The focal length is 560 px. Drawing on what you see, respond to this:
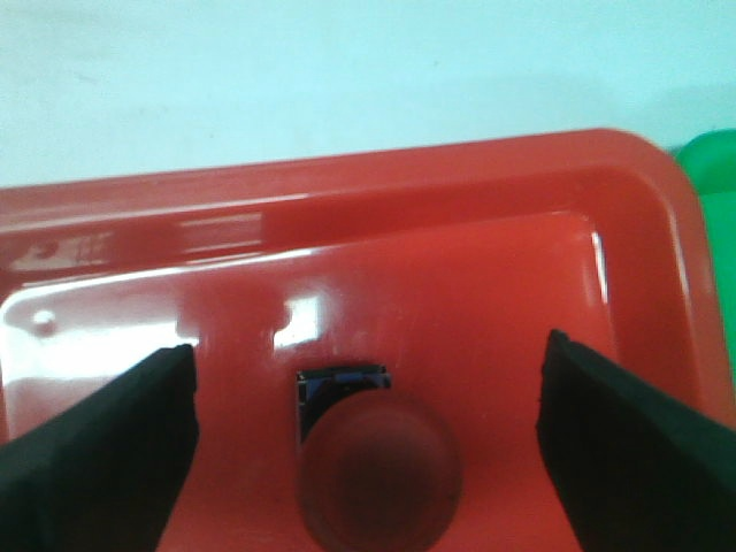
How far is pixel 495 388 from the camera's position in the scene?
218 mm

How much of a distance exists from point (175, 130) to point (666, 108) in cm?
20.2

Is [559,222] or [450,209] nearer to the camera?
[450,209]

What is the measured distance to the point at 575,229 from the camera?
0.749ft

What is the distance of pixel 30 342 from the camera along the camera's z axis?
0.185 metres

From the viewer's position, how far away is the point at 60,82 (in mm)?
197

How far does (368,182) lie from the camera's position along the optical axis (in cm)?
18.3

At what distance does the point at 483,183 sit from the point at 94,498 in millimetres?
151

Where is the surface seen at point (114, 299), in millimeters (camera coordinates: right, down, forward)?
(-86, 17, 191)

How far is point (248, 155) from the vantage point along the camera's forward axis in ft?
0.679

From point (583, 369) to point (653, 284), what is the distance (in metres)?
0.136

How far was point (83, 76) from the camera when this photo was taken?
0.198 m

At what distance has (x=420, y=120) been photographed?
0.222 meters

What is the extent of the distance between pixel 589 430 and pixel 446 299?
0.423 ft

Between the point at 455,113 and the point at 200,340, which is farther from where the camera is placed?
the point at 455,113

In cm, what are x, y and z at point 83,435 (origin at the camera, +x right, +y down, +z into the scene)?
(-3.6, 2.4, 7.3)

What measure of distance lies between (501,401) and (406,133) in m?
0.110

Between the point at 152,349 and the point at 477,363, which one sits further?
the point at 477,363

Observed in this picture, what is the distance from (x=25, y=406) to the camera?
0.183 metres

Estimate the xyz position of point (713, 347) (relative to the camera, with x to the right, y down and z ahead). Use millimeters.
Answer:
(120, 34, 198)
